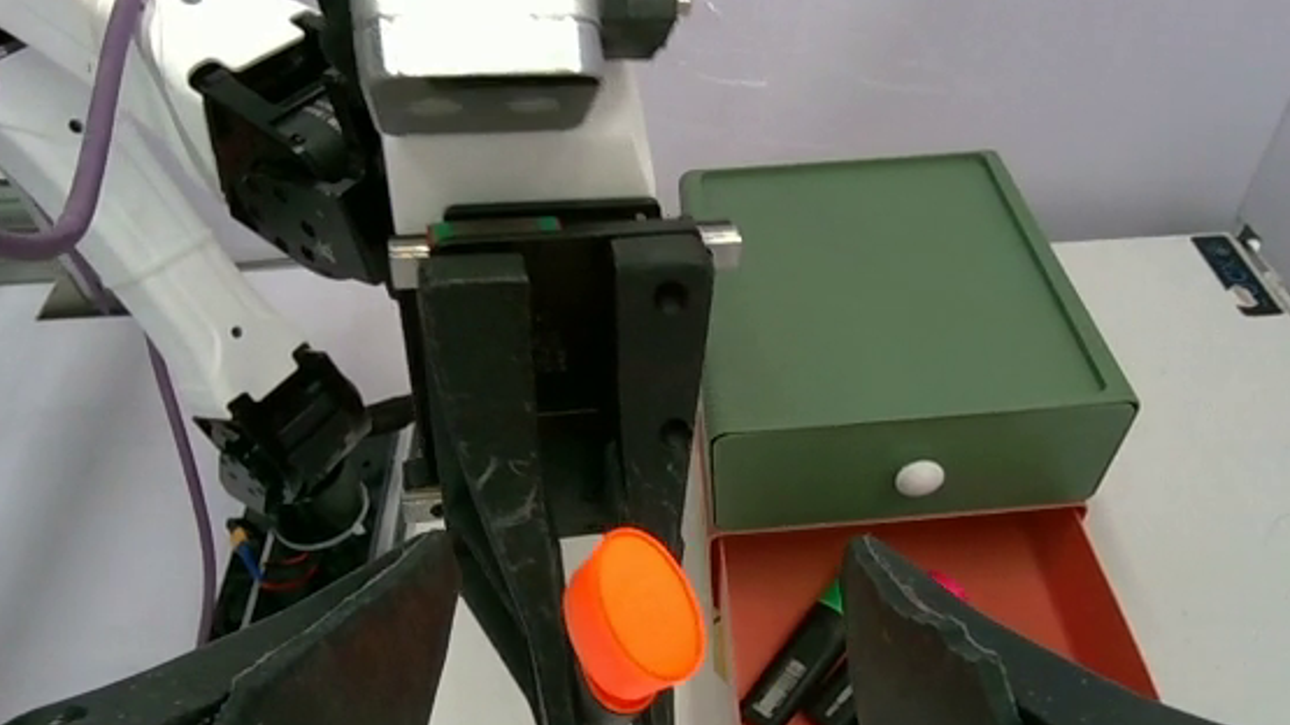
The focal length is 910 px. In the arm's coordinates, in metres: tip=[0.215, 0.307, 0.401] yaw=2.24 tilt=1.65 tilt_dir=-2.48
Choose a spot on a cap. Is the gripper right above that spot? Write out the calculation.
Cap: pixel (633, 619)
Going straight down, the gripper lands at: (647, 553)
Error right in the picture ~ -0.002 m
Error up in the picture ~ -0.011 m
Picture right, in the arm's axes = (cos(yaw), sin(yaw)) = (cos(2.24), sin(2.24)) = (-0.620, 0.784)
Picture up, in the arm's axes = (-sin(yaw), cos(yaw)) = (-0.784, -0.620)
Move = error right * picture right + error up * picture up = -0.002 * (-0.620, 0.784) + (-0.011) * (-0.784, -0.620) = (0.010, 0.005) m
New position = tip + move = (0.215, 0.307) + (0.010, 0.005) = (0.225, 0.312) m
Length of the move = sqrt(0.010**2 + 0.005**2) = 0.011 m
Lined up (within 0.02 m)? 0.011 < 0.02, so yes
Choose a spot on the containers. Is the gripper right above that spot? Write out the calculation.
Containers: pixel (896, 321)
Going straight down, the gripper lands at: (647, 553)
Error right in the picture ~ 0.103 m
Error up in the picture ~ 0.249 m
Picture right, in the arm's axes = (cos(yaw), sin(yaw)) = (cos(2.24), sin(2.24)) = (-0.620, 0.784)
Picture up, in the arm's axes = (-sin(yaw), cos(yaw)) = (-0.784, -0.620)
Move = error right * picture right + error up * picture up = 0.103 * (-0.620, 0.784) + 0.249 * (-0.784, -0.620) = (-0.259, -0.074) m
New position = tip + move = (0.215, 0.307) + (-0.259, -0.074) = (-0.044, 0.233) m
Length of the move = sqrt((-0.259)**2 + (-0.074)**2) = 0.269 m
Lined up (within 0.02 m)? 0.269 >= 0.02, so no
